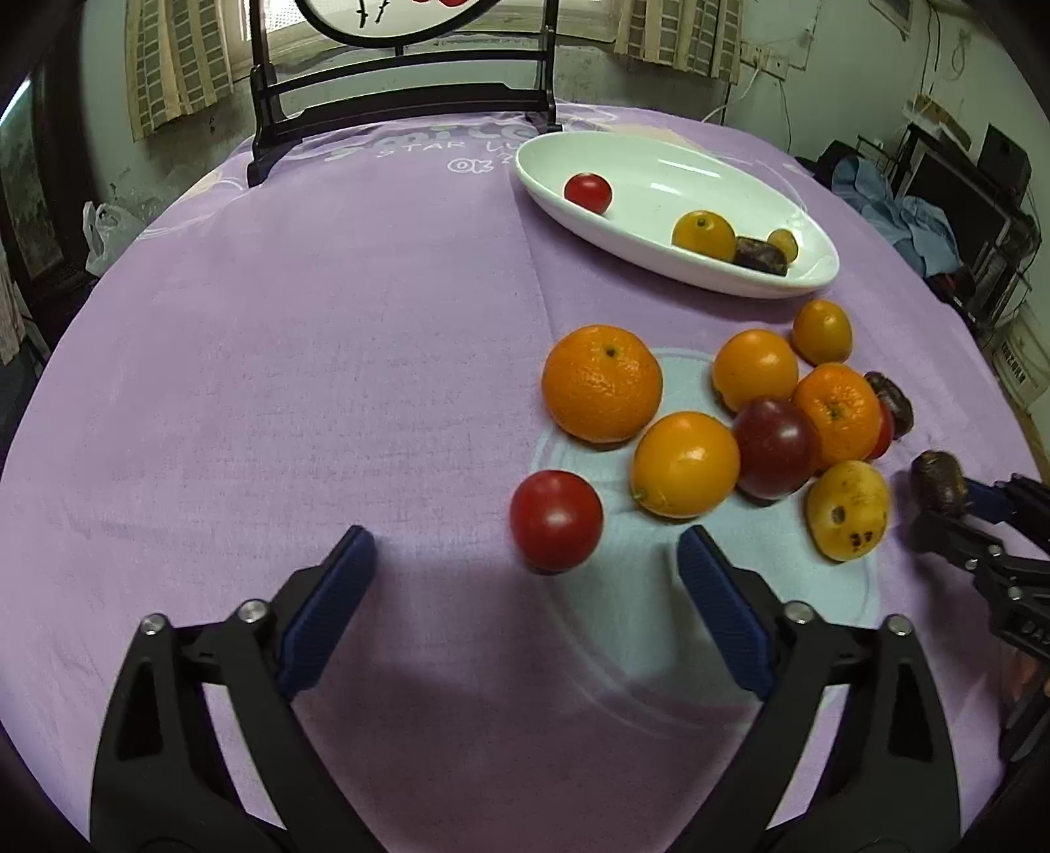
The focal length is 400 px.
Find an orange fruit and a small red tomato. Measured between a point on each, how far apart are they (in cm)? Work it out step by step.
Orange fruit: pixel (603, 380), depth ≈ 13.1 cm
Small red tomato: pixel (556, 510), depth ≈ 10.9 cm
Gap across the image ≈ 4.2 cm
Depth gap = 13.1 - 10.9 = 2.2 cm
Straight-line distance = sqrt(gap across the image^2 + depth gap^2) = sqrt(4.2^2 + 2.2^2) = 4.7 cm
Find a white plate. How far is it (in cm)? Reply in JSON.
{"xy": [661, 182], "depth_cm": 30.5}
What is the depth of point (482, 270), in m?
0.20
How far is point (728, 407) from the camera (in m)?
0.16
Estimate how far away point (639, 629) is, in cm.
10.9
